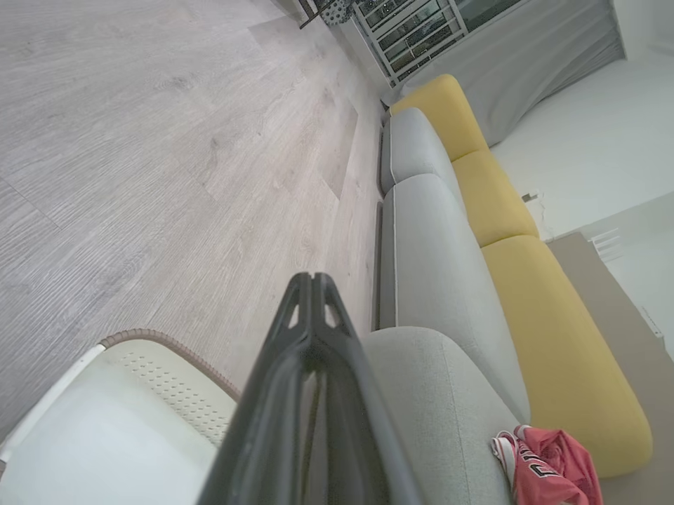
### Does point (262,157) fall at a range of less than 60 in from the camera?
Yes.

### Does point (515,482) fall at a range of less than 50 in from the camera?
Yes.

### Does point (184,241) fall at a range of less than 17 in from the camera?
No.

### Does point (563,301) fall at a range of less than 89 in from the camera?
Yes.

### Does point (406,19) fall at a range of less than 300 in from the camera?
Yes.

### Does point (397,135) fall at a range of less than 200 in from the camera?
Yes.

